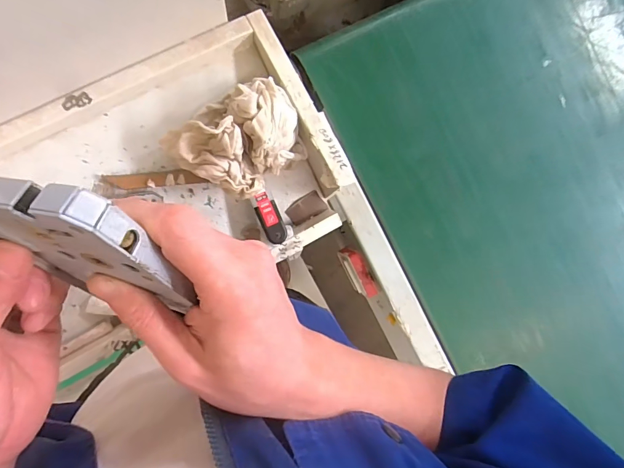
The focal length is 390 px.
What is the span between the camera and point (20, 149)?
15.50 inches

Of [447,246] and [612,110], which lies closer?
[447,246]

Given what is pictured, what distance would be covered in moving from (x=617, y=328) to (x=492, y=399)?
2.129ft

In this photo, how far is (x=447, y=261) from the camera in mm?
718

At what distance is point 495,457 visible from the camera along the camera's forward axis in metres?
0.255

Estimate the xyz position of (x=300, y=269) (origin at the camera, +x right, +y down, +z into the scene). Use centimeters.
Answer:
(-4.2, 13.1, 143.8)

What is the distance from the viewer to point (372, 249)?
69.9cm

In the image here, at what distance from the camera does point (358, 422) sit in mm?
232

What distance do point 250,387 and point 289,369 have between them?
0.95 inches

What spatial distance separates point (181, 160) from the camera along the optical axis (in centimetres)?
39.4

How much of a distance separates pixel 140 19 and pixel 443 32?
21.82 inches

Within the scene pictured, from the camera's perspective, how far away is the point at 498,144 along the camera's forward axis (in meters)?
0.736

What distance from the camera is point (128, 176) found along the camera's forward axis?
42.7cm

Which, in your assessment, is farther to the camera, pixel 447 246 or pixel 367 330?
pixel 367 330

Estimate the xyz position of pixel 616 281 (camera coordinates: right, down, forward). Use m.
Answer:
(0.587, 0.091, 0.752)

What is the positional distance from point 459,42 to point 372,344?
1.100 meters

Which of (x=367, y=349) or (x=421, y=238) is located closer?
(x=421, y=238)

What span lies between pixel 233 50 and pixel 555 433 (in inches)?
17.31

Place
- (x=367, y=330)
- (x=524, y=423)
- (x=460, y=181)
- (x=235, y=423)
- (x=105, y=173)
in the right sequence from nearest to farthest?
(x=235, y=423) < (x=524, y=423) < (x=105, y=173) < (x=460, y=181) < (x=367, y=330)

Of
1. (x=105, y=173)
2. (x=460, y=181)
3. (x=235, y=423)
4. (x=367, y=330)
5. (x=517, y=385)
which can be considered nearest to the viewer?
(x=235, y=423)

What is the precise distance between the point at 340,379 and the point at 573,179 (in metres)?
0.760

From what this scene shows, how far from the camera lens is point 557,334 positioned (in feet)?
2.410

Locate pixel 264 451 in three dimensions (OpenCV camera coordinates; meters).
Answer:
(-0.024, 0.110, 0.198)
